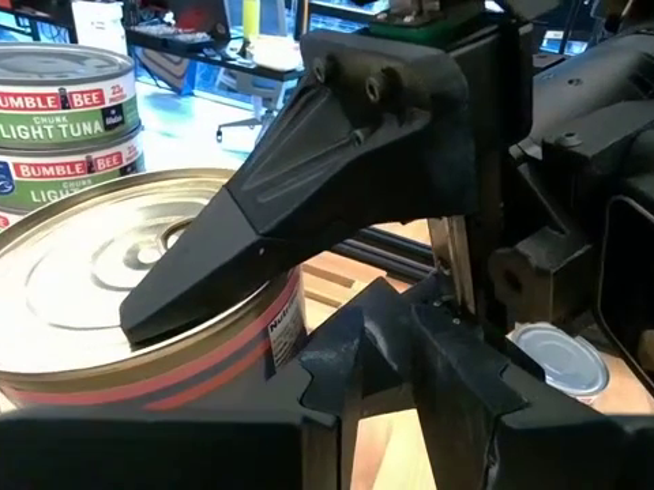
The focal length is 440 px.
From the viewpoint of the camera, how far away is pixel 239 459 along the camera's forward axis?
0.036m

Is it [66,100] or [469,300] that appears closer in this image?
[469,300]

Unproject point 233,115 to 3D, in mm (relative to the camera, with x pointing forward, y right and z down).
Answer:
(3061, -636, -892)

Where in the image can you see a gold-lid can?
[111,294]

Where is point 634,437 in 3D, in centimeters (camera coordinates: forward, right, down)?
(3.5, 2.6, 1.6)

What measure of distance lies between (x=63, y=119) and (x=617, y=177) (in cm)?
21.6

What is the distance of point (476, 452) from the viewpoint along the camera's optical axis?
66mm

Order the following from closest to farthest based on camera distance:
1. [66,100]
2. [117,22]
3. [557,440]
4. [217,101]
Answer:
[557,440], [66,100], [117,22], [217,101]

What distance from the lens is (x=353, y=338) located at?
3.27 inches

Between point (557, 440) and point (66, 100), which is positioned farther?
point (66, 100)

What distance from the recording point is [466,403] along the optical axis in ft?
0.226

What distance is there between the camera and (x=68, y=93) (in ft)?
0.655

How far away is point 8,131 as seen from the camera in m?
0.198

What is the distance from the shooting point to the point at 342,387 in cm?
6.5

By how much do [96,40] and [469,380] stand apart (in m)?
1.862

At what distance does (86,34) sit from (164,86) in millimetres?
1856

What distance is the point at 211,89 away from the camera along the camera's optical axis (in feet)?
10.501

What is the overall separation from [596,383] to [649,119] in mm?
335
